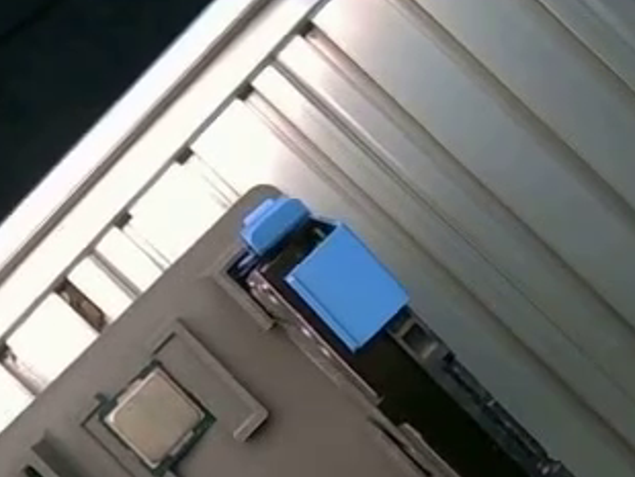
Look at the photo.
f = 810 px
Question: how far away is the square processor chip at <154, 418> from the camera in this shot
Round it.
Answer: 34 cm.

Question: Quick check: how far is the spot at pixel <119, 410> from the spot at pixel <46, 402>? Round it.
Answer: 4 cm.

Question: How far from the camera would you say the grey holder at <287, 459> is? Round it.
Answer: 35 cm.

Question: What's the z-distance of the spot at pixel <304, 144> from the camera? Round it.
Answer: 37 cm.

